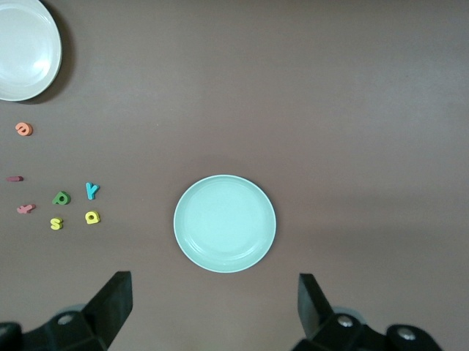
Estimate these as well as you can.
Question: fingertips to the green plate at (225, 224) under 270 millimeters?
Answer: no

